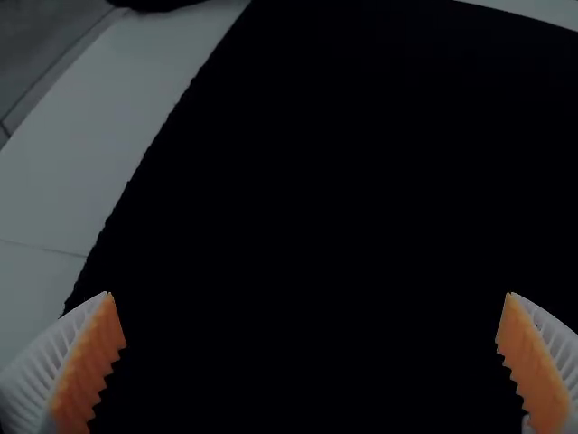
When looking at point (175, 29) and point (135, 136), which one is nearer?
point (135, 136)

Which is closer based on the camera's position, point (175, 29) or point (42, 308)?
point (42, 308)

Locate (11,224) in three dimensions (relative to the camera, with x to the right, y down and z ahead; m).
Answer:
(-0.276, -0.001, 0.371)

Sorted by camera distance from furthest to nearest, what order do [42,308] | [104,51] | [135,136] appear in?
[104,51] > [135,136] > [42,308]

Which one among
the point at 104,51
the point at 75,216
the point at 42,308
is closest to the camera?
the point at 42,308

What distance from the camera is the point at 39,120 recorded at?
47.5 cm

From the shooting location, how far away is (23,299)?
0.32 meters

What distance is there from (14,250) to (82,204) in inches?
3.04

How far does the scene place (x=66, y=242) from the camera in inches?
14.11

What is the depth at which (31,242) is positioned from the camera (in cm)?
35.7

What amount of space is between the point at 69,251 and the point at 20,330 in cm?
8.2

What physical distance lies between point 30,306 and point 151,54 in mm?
368

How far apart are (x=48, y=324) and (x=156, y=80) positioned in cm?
31.5

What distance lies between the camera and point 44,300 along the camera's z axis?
0.32 m

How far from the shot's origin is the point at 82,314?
11.2 cm

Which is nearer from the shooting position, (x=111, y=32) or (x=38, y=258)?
(x=38, y=258)

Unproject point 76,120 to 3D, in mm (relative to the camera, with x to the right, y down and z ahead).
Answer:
(-258, -114, 470)

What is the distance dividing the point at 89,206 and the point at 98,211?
0.01 metres

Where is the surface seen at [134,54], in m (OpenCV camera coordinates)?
(-0.232, -0.219, 0.564)

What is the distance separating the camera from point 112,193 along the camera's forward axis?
39.5 cm

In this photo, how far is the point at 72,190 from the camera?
39.8 centimetres

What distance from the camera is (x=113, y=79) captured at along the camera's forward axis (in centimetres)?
52.3

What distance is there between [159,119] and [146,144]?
0.04 meters
